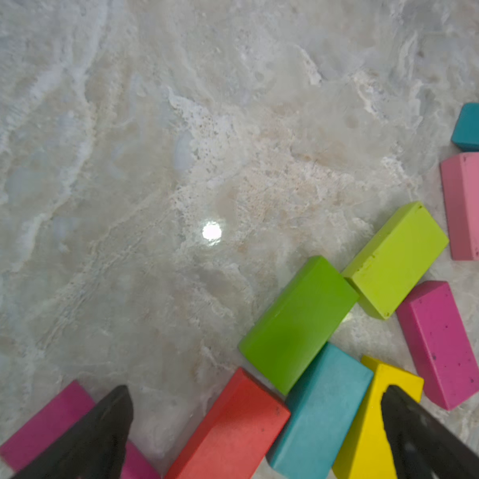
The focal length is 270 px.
1. How far off is the red block at (233,427) from whoever took this picture?
Its depth is about 5 in.
2. how far r the fingers from the teal block at (324,410)
roughly 2 in
3. does the tool need to go right to center on the red block at (233,427)
Answer yes or no.
no
4. Homework: given the wrist camera view, must the robot's hand move up or down to point directly at the red block at (233,427)?
Needs to go down.
